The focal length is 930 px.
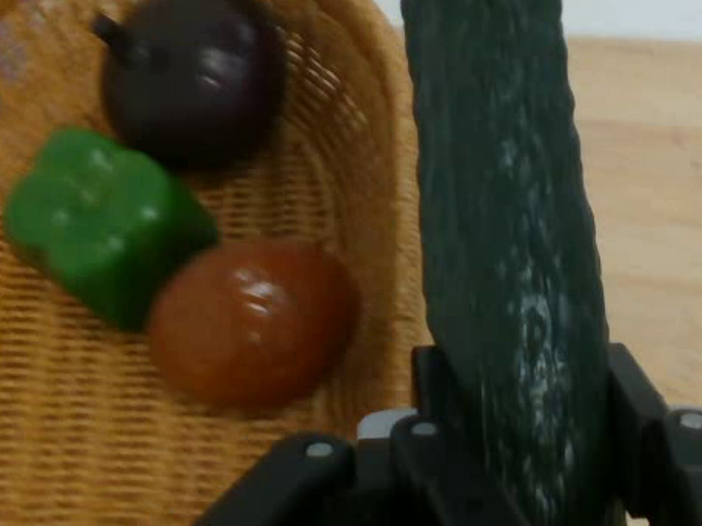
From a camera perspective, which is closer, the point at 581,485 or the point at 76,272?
the point at 581,485

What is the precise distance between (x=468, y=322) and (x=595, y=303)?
0.024 metres

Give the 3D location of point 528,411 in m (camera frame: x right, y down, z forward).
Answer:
(0.031, 0.026, 0.162)

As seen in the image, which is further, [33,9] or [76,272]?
[33,9]

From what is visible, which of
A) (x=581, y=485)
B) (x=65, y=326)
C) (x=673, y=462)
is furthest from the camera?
(x=65, y=326)

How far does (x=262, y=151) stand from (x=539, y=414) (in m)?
0.285

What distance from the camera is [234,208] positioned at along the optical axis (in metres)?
0.417

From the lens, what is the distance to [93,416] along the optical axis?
0.388 meters

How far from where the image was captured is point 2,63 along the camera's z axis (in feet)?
1.424

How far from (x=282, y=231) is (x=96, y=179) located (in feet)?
0.293

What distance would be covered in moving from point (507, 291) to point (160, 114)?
0.808ft

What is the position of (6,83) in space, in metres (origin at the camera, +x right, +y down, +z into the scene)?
(-0.158, -0.082, 0.438)

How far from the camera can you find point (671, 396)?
0.353m

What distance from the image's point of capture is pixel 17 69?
437 millimetres

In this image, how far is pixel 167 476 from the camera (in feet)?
1.209

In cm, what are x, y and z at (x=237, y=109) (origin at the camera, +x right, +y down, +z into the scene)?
(-4.6, -6.3, 38.5)

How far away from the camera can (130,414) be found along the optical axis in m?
0.385

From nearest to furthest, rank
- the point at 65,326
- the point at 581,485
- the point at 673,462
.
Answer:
the point at 673,462
the point at 581,485
the point at 65,326

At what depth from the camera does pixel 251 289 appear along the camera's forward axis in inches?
12.70

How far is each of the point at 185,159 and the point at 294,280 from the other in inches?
3.83

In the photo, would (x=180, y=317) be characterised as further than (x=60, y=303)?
No

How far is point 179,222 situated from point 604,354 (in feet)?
0.709

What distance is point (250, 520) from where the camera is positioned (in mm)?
124
